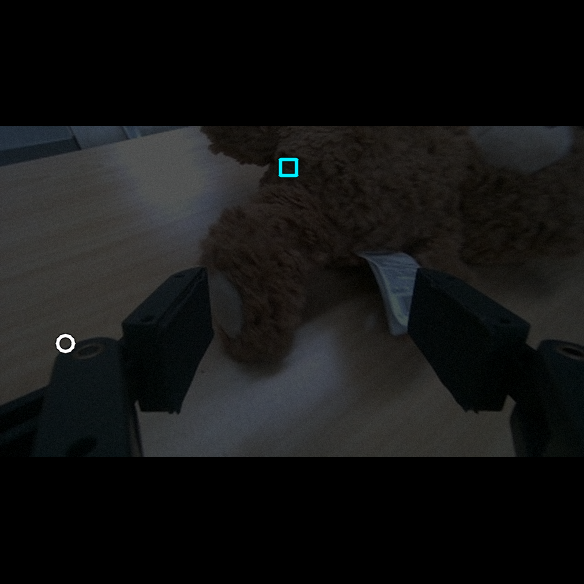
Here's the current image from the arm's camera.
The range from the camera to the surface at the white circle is 19.6 centimetres.
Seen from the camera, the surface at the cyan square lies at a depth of 18.7 centimetres.
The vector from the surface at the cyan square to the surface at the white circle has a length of 18.6 centimetres.
